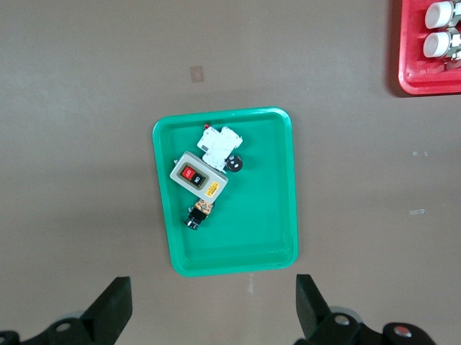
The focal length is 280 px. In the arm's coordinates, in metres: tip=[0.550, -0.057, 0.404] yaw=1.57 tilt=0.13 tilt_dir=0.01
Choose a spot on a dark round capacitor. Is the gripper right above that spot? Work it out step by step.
Dark round capacitor: pixel (234, 163)
Where the gripper would land: (226, 167)
Gap right in the image: about 0.015 m
Gap up in the image: about 0.007 m
Image right, in the arm's axes = (cos(yaw), sin(yaw)) = (cos(1.57), sin(1.57)) = (0.001, 1.000)
Image up, in the arm's axes = (-sin(yaw), cos(yaw)) = (-1.000, 0.001)
Move = gap right * image right + gap up * image up = 0.015 * (0.001, 1.000) + 0.007 * (-1.000, 0.001) = (-0.007, 0.015) m
New position = tip + move = (0.550, -0.057) + (-0.007, 0.015) = (0.543, -0.042) m
Distance to move = sqrt((-0.007)^2 + 0.015^2) = 0.017 m
Lined up (within 0.02 m)? 0.017 < 0.02, so yes
